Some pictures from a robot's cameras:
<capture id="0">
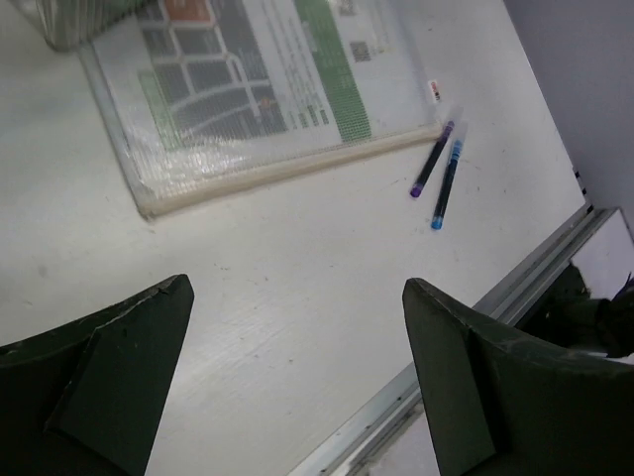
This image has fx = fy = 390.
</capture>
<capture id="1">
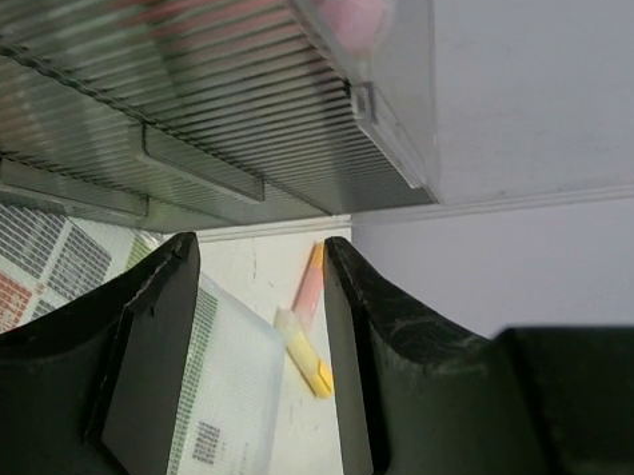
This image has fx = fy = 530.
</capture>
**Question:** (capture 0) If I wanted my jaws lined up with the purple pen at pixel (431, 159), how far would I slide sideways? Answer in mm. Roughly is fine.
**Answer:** right by 134 millimetres

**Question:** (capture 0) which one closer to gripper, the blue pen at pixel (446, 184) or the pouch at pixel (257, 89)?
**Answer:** the pouch

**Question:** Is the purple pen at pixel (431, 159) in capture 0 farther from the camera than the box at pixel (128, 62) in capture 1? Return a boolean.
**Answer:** true

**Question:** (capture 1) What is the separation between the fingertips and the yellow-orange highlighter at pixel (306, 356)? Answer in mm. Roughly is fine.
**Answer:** 340 millimetres

